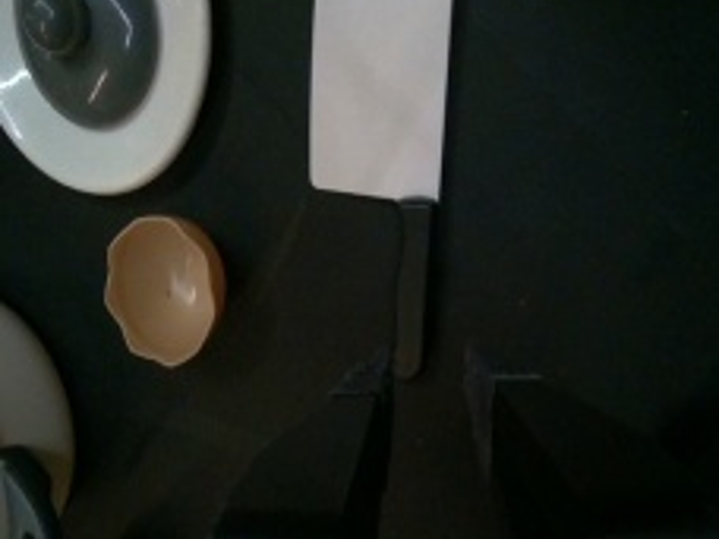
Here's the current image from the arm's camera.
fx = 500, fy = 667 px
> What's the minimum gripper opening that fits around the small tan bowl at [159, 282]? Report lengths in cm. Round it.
My estimate is 5 centimetres.
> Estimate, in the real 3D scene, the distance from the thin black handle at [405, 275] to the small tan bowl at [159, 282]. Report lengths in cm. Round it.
Around 10 centimetres, point to point.
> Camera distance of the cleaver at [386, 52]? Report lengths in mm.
I'd say 191 millimetres.
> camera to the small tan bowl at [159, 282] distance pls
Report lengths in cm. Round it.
Close to 20 centimetres.
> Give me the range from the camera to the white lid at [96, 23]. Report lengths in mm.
Its depth is about 184 millimetres.
